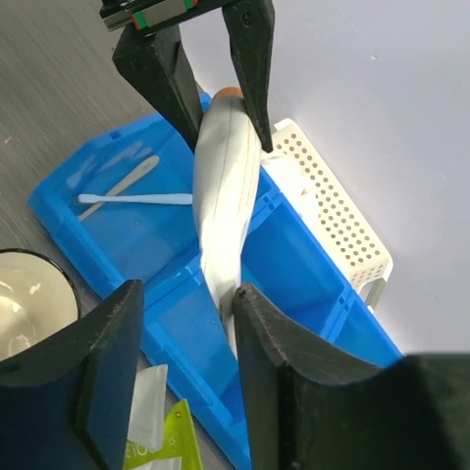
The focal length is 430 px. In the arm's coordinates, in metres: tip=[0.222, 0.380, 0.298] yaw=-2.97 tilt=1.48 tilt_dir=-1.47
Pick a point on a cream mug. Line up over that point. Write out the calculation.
Cream mug: pixel (13, 303)
Going straight down, the gripper lands at: (185, 291)
Gap right in the picture ≈ -0.016 m
Gap up in the picture ≈ 0.071 m (as if seen from straight overhead; perspective puts the point's pixel below the landing spot)
Picture right, in the arm's axes = (cos(yaw), sin(yaw)) = (cos(-2.97), sin(-2.97)) = (-0.985, -0.171)
Picture up, in the arm's axes = (-sin(yaw), cos(yaw)) = (0.171, -0.985)
Move = gap right × picture right + gap up × picture up = -0.016 × (-0.985, -0.171) + 0.071 × (0.171, -0.985) = (0.028, -0.067) m
Goal = tip + move = (0.222, 0.380) + (0.028, -0.067) = (0.250, 0.313) m
Length of the move = √(0.028² + (-0.067)²) = 0.073 m
Lined up before the move (within 0.02 m)? 0.073 ≥ 0.02, so no
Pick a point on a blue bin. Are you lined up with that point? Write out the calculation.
Blue bin: pixel (133, 241)
Going straight down, the gripper lands at: (185, 291)
Gap right in the picture ≈ 0.109 m (as if seen from straight overhead; perspective puts the point's pixel left of the landing spot)
Gap up in the picture ≈ 0.204 m
Picture right, in the arm's axes = (cos(yaw), sin(yaw)) = (cos(-2.97), sin(-2.97)) = (-0.985, -0.171)
Picture up, in the arm's axes = (-sin(yaw), cos(yaw)) = (0.171, -0.985)
Move = gap right × picture right + gap up × picture up = 0.109 × (-0.985, -0.171) + 0.204 × (0.171, -0.985) = (-0.072, -0.220) m
Goal = tip + move = (0.222, 0.380) + (-0.072, -0.220) = (0.150, 0.160) m
Length of the move = √((-0.072)² + (-0.220)²) = 0.231 m
Lined up (within 0.02 m)? 0.231 ≥ 0.02, so no
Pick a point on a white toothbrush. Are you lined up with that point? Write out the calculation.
White toothbrush: pixel (166, 199)
Going straight down, the gripper lands at: (185, 291)
Gap right in the picture ≈ 0.143 m (as if seen from straight overhead; perspective puts the point's pixel left of the landing spot)
Gap up in the picture ≈ 0.274 m
Picture right, in the arm's axes = (cos(yaw), sin(yaw)) = (cos(-2.97), sin(-2.97)) = (-0.985, -0.171)
Picture up, in the arm's axes = (-sin(yaw), cos(yaw)) = (0.171, -0.985)
Move = gap right × picture right + gap up × picture up = 0.143 × (-0.985, -0.171) + 0.274 × (0.171, -0.985) = (-0.094, -0.294) m
Goal = tip + move = (0.222, 0.380) + (-0.094, -0.294) = (0.128, 0.086) m
Length of the move = √((-0.094)² + (-0.294)²) = 0.309 m
Lined up (within 0.02 m)? 0.309 ≥ 0.02, so no
